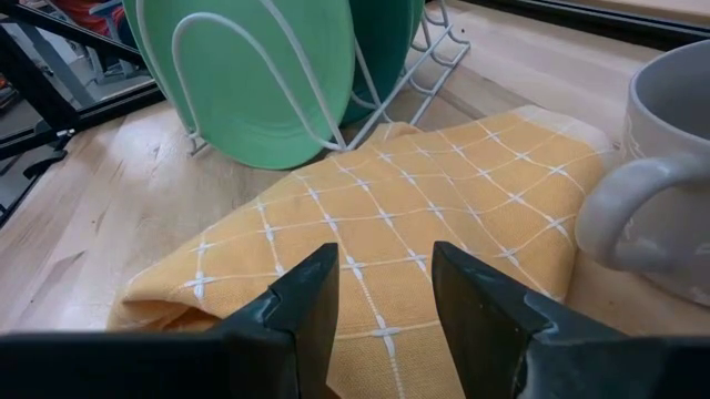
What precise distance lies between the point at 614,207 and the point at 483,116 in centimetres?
21.2

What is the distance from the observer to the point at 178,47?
32.0 centimetres

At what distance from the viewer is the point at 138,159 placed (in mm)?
479

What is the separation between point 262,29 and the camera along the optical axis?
0.299 m

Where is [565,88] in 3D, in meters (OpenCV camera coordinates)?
(0.202, -0.102, 0.337)

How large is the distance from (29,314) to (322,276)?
360 millimetres

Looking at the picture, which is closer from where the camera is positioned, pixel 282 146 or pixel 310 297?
pixel 310 297

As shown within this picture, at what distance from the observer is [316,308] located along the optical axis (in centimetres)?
6.9

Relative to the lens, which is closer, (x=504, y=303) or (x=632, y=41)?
(x=504, y=303)

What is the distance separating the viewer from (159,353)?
3.4 centimetres

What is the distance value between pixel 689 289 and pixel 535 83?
0.802 ft

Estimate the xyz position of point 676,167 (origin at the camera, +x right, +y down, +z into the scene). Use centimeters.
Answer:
(12.2, -1.1, 13.4)

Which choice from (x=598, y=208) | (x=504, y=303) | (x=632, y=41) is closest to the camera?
(x=504, y=303)

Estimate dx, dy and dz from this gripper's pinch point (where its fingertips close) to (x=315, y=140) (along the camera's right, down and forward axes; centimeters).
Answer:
(-4.3, -6.9, 21.5)

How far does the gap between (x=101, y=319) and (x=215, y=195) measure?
14.0 centimetres

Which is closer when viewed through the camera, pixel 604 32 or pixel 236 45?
pixel 236 45

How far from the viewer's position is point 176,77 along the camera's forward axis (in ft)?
1.158

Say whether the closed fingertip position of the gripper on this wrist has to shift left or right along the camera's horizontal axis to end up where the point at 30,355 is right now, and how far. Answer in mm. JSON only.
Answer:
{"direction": "left", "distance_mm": 41}

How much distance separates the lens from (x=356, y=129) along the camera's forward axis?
37.8cm

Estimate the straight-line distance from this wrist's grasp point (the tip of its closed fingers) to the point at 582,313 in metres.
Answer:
0.139

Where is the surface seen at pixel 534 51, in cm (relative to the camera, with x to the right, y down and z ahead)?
(20.6, -16.4, 40.3)

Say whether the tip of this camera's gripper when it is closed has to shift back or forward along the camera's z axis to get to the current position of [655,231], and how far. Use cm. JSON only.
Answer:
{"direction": "forward", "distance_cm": 5.4}

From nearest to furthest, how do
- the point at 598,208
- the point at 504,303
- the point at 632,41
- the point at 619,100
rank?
the point at 504,303 → the point at 598,208 → the point at 619,100 → the point at 632,41

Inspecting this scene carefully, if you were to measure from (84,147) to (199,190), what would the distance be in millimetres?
342

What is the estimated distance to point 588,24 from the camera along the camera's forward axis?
419 millimetres

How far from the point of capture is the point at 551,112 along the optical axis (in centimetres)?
30.2
